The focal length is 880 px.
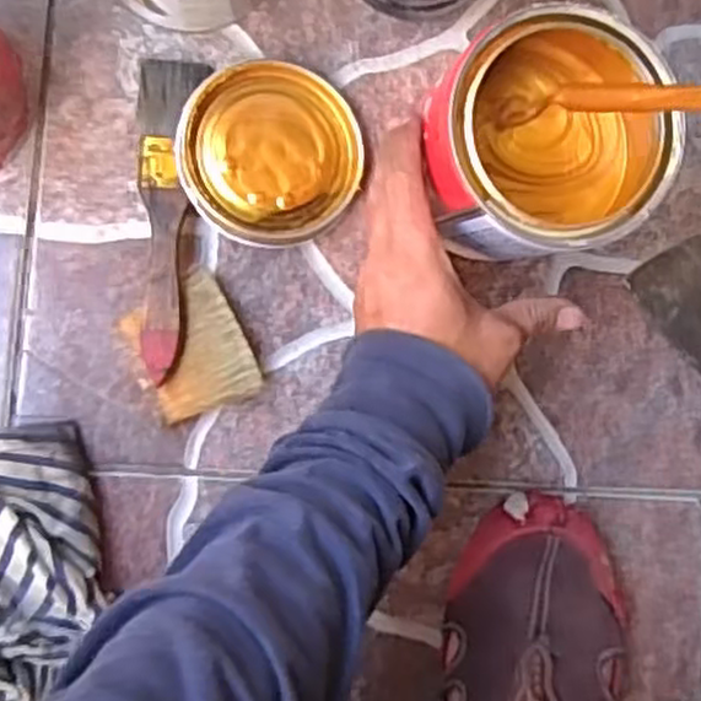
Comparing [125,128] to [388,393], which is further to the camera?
[125,128]

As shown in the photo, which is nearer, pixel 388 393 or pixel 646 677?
pixel 388 393

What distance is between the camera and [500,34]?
0.374 meters

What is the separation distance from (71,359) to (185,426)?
71mm

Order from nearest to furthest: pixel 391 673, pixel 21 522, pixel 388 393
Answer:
1. pixel 388 393
2. pixel 21 522
3. pixel 391 673

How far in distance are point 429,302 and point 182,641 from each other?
0.576 ft

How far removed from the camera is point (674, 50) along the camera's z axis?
1.665 ft

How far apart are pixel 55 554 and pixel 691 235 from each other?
15.42 inches

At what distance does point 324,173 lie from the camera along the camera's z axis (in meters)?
0.478

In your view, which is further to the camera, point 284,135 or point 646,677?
point 646,677

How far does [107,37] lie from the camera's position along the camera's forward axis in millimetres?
468

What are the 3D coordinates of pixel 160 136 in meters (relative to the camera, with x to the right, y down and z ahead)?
(-0.102, -0.115, 0.463)

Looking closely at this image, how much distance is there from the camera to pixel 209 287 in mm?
466

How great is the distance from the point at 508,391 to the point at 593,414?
52 mm

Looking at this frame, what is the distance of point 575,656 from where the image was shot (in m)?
0.482

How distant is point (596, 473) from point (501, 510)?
7.0 cm

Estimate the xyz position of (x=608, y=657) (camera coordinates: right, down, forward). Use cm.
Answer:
(13.9, 16.3, 49.2)

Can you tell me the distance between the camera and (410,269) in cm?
38.8

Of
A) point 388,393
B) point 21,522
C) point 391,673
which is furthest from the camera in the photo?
point 391,673

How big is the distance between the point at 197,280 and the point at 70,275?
2.76 inches

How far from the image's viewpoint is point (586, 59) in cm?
43.5

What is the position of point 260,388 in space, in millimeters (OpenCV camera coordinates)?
(-49, 20, 486)

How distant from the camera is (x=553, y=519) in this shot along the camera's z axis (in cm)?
47.3
